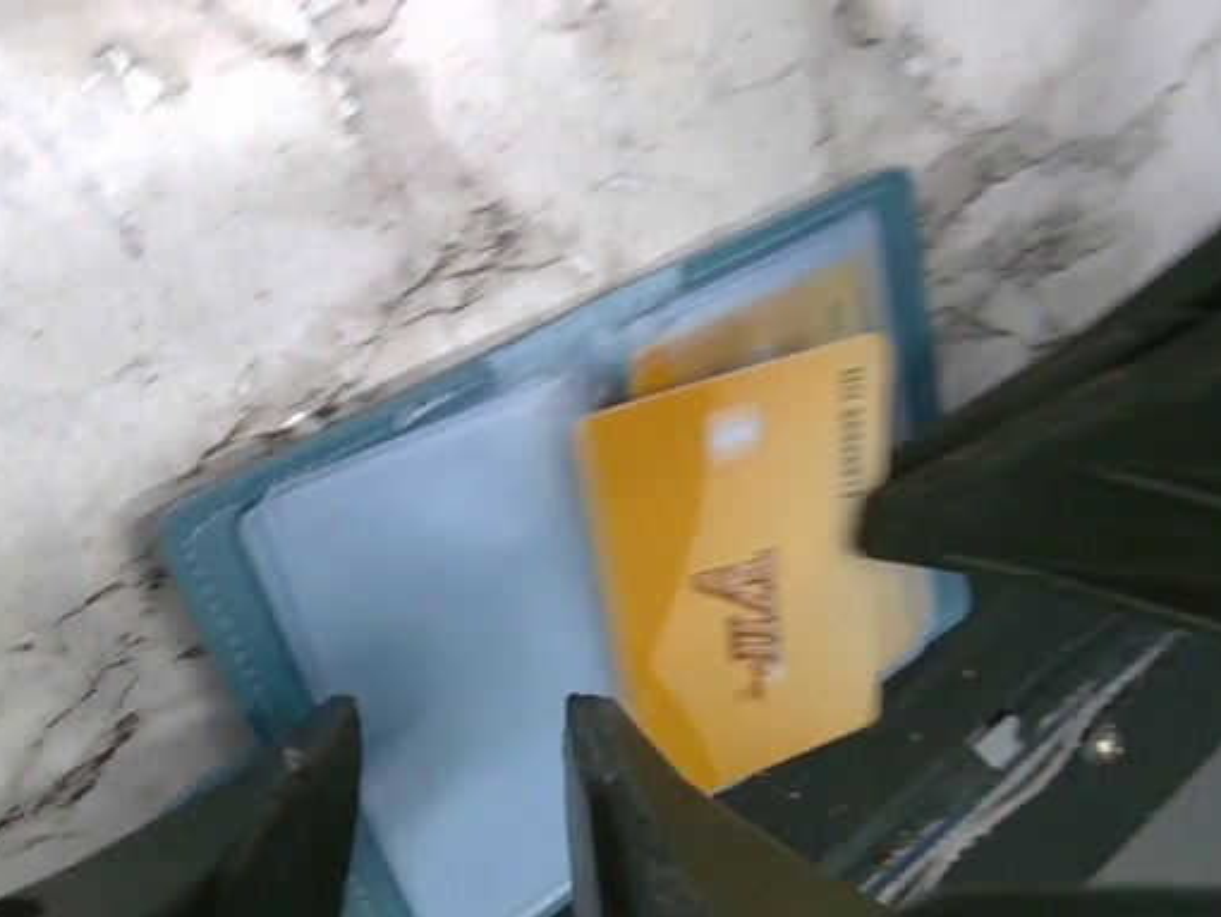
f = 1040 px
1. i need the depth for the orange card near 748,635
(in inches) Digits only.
7.5
